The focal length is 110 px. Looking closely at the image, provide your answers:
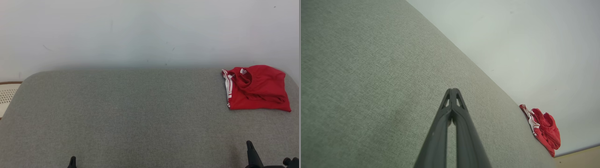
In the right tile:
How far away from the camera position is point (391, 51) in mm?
187

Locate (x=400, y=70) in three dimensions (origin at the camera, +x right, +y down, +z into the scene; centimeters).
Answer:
(-7.7, -1.7, 18.0)

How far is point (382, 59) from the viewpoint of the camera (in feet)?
0.56

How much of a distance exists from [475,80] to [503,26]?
346 mm

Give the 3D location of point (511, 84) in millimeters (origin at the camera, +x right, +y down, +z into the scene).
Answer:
(369, 19, 667)

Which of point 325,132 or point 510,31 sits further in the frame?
point 510,31

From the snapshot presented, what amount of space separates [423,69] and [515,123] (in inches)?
13.36

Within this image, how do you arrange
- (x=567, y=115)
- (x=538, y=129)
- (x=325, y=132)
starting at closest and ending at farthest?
(x=325, y=132)
(x=538, y=129)
(x=567, y=115)

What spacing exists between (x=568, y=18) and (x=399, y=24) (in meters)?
0.67

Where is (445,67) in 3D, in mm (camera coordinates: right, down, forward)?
(-10, -32, 261)

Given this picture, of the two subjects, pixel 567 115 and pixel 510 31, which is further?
pixel 567 115

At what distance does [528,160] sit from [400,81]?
38.0 centimetres

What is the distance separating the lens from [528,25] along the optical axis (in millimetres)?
488

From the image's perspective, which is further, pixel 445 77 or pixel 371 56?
pixel 445 77

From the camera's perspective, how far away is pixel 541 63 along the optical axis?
0.57m

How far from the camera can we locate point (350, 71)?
0.13m

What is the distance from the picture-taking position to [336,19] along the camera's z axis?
0.514 ft

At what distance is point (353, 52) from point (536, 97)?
34.45 inches

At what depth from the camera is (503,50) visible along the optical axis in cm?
56.3

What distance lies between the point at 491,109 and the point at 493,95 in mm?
75

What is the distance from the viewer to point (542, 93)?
671 mm

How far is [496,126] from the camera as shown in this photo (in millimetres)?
271

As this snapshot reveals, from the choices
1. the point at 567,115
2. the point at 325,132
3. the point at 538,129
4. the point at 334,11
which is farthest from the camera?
the point at 567,115
